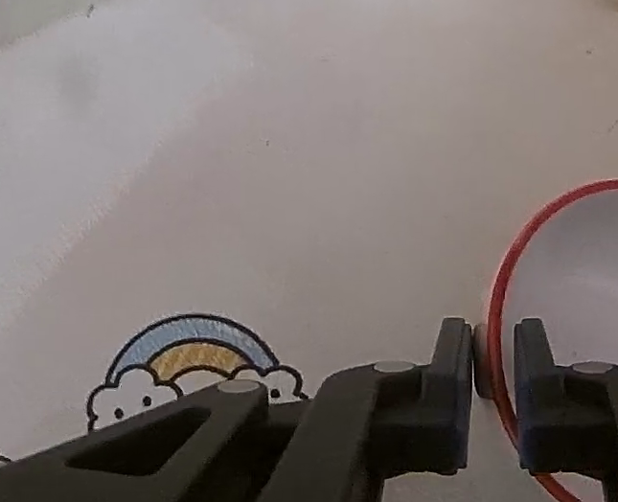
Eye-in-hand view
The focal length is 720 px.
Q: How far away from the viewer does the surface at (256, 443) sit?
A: 3.8 inches
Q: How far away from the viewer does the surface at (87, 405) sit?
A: 7.2 inches
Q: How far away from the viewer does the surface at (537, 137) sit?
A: 9.7 inches
